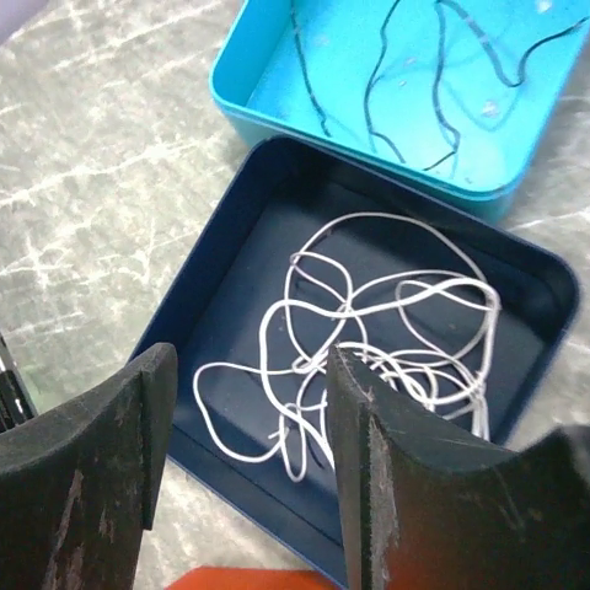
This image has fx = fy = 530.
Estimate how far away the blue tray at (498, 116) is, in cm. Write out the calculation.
True size ≈ 19.3 cm
Opposite edges: (221, 110), (552, 110)
Apparent size = 552 - 221 = 331 px
Distance = focal length · true size / apparent size = 530 · 19.3 / 331 = 30.9 cm
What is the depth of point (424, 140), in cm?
32.6
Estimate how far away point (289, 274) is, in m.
0.328
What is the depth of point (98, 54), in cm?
41.6
